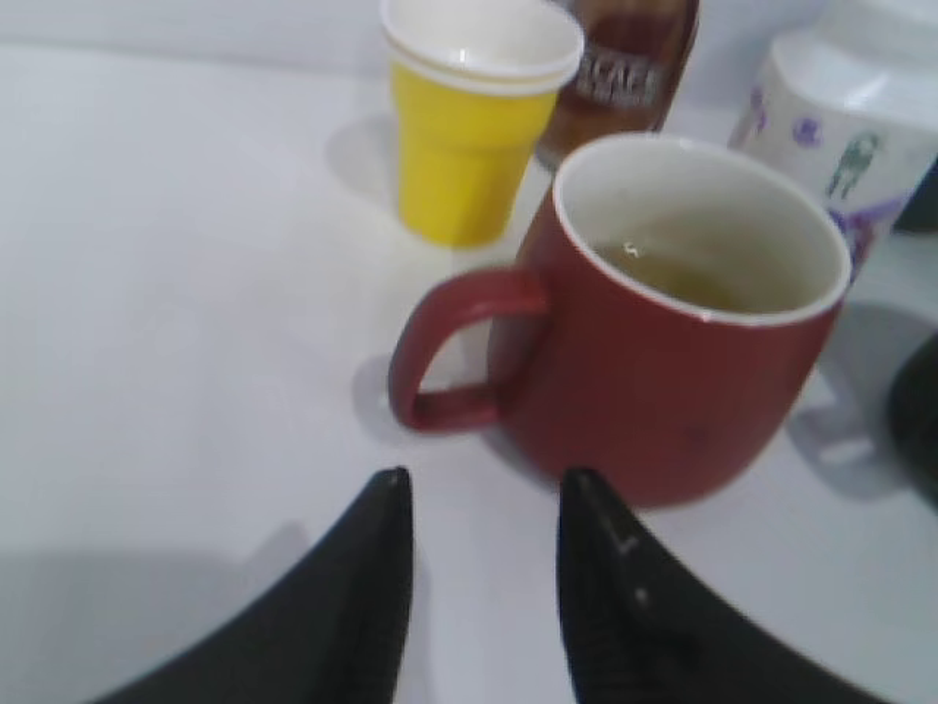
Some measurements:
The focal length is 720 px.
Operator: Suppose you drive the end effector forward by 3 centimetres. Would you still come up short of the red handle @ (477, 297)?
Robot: Yes
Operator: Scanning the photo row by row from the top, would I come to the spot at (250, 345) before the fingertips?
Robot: Yes
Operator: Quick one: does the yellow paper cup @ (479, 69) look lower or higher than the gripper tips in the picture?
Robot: Higher
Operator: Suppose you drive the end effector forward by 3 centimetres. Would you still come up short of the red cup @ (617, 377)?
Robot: Yes
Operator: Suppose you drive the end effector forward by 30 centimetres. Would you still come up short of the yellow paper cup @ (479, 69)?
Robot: No
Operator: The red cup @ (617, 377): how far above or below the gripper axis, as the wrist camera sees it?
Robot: Up 0.4 centimetres
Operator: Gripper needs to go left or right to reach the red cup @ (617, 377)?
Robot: Right
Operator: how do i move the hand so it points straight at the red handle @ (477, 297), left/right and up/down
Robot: Left 0.1 centimetres / up 1.9 centimetres
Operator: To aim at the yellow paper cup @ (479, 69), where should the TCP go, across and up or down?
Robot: Left 0.0 centimetres / up 7.0 centimetres
